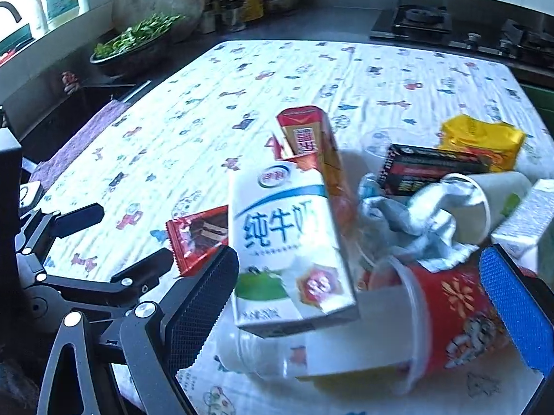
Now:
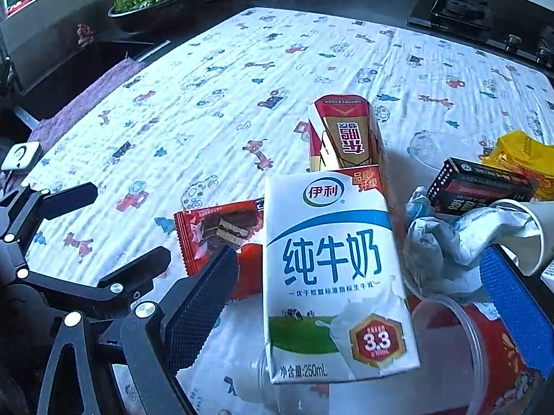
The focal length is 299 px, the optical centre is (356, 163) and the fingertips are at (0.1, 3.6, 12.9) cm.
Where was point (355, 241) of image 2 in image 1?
[299, 209]
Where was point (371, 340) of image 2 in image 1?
[314, 286]
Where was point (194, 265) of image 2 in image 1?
[184, 263]
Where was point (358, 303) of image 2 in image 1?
[303, 257]
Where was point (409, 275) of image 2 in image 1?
[364, 248]
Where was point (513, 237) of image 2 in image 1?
[462, 207]
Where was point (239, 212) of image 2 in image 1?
[219, 215]
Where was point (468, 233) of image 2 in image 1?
[416, 207]
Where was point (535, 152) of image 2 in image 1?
[480, 131]
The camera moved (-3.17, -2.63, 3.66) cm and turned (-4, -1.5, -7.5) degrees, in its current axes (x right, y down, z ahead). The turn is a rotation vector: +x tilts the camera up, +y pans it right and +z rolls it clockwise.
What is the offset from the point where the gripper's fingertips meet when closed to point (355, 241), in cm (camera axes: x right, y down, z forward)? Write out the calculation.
In image 1: (299, 209)
Lens distortion: small
With the camera's turn undone = (299, 209) rotated by (4, 1.5, 7.5) degrees = (303, 181)
Shift in y = 181 - 241 = -60 px
Pixels from centre = 181 - 163 = 18 px
Depth = (focal length · move down - pixels from centre · move ahead) / shift = (299 · (-2.63) - 18 · 3.66) / (-60) = (-786.37 - 65.88) / (-60) = -852.25 / (-60) = 14.2 cm
Right of the camera = (x - centre x) · depth / focal length = (355 - 356) · 14.2 / 299 = 0.0 cm
Down from the camera = (y - centre y) · depth / focal length = (241 - 163) · 14.2 / 299 = 3.7 cm
Offset = (right, down, depth) - fingertips = (0.0, 3.7, 14.2) - (0.1, 3.6, 12.9) = (-0.1, 0.1, 1.3) cm
If I closed now, would that point be between the fingertips? maybe
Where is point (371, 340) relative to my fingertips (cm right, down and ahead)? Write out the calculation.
In image 1: (314, 286)
Lens distortion: too large to triangulate
Depth ≈ 11.2 cm
Right of the camera ≈ 0.7 cm
Down from the camera ≈ 7.6 cm
Offset = (right, down, depth) - fingertips = (0.7, 7.6, 11.2) - (0.1, 3.6, 12.9) = (0.6, 4.0, -1.7) cm
If I closed now, would that point be between the fingertips? no
